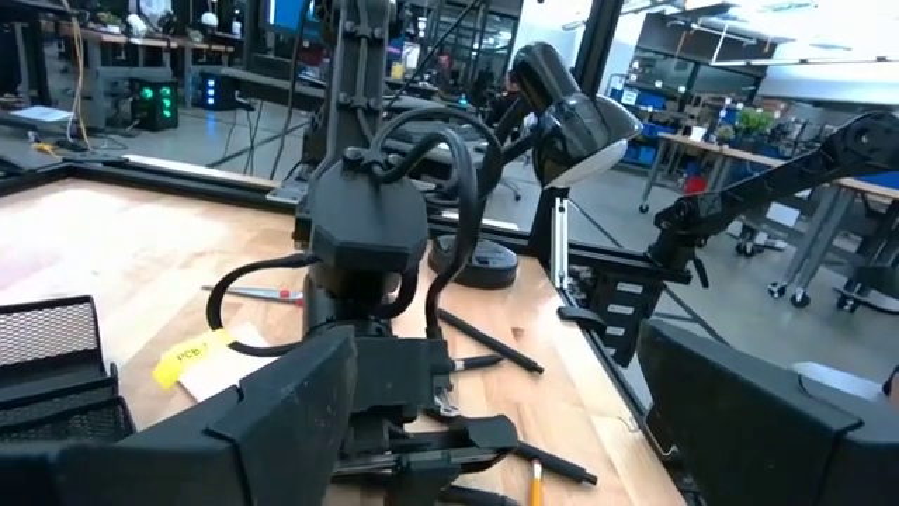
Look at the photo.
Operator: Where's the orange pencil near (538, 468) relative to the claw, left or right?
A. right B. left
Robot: A.
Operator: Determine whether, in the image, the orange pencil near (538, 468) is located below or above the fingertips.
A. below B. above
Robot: A.
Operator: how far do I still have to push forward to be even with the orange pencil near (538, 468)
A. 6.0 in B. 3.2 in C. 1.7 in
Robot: A.
